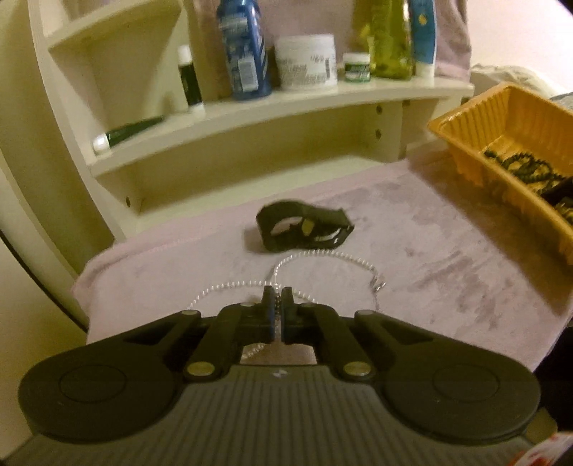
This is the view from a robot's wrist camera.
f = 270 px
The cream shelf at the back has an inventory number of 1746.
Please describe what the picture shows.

A black gripper extends over a pinkish surface holding a thin pale chain and a dark curled object, with a cream shelf of bottles and containers behind and a yellowish-brown tray to the right.

Depth to the surface at (x=348, y=335), please. No need to be exact.

Approximately 8 cm

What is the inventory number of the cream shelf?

1746

What's the z-distance of the surface at (x=95, y=274) from the camera? No need to be exact.

Approximately 21 cm

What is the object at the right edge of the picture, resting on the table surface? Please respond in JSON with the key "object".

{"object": "yellowish-brown tray"}

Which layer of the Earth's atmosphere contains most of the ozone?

Most of the ozone is found in the stratosphere.

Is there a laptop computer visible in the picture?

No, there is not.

If I drew a straight line from the surface at (x=95, y=274) to the point at (x=412, y=258), how long would it be? No need to be exact.

Approximately 27 cm

Is the point at (x=412, y=258) further back in the scene than the shelf at (x=322, y=97)? Answer yes or no.

No

